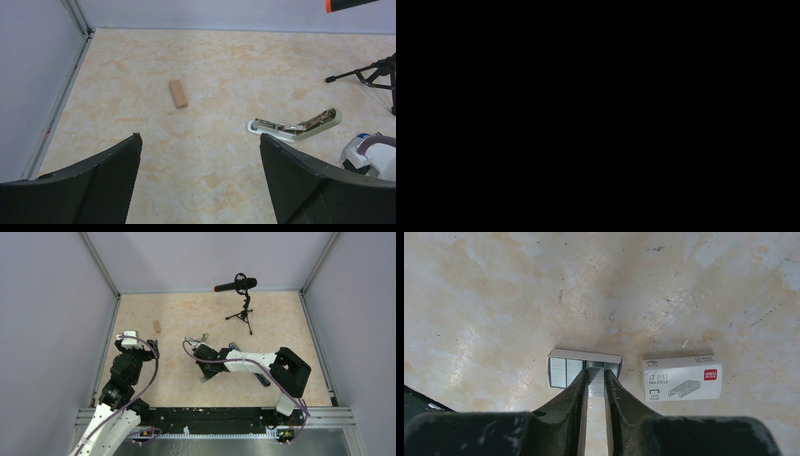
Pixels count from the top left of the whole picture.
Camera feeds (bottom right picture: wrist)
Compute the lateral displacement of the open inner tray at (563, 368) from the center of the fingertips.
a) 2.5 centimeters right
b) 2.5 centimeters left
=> b
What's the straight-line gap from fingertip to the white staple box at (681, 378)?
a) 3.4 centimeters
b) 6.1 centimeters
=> b
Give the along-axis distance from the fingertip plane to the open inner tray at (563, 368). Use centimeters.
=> 0.5 centimeters
